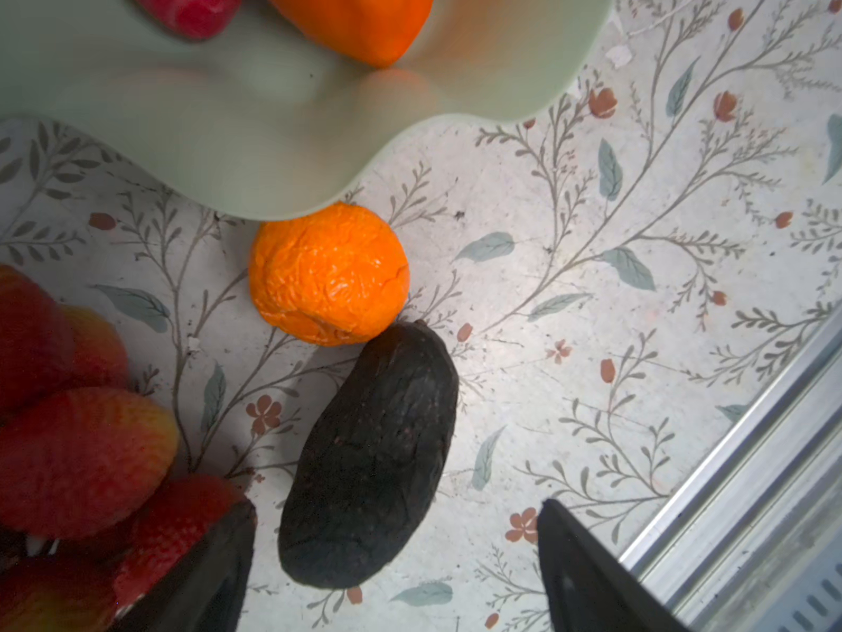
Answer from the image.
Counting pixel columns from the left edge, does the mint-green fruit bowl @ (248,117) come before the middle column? yes
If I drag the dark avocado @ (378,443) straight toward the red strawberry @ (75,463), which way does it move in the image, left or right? left
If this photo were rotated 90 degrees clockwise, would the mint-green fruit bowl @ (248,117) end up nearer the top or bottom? top
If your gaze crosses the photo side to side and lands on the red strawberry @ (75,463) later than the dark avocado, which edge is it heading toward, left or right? left
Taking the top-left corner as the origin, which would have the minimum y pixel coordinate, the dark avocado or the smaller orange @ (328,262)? the smaller orange
